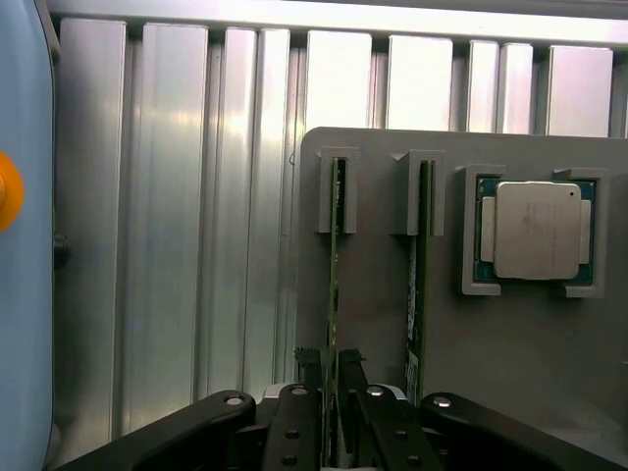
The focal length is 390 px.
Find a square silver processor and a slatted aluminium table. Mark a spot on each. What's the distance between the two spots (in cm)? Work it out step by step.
Square silver processor: at (535, 231), depth: about 16.8 cm
Slatted aluminium table: at (197, 195), depth: about 18.7 cm
Difference across the image: about 15.4 cm
Depth difference = 18.7 - 16.8 = 1.9 cm
Distance = sqrt(difference across the image^2 + depth difference^2) = sqrt(15.4^2 + 1.9^2) = 15.5 cm
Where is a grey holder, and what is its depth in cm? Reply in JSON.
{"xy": [373, 294], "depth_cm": 18.1}
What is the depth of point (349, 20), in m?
0.19
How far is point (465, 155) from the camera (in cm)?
18.1
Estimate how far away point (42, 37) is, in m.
0.15
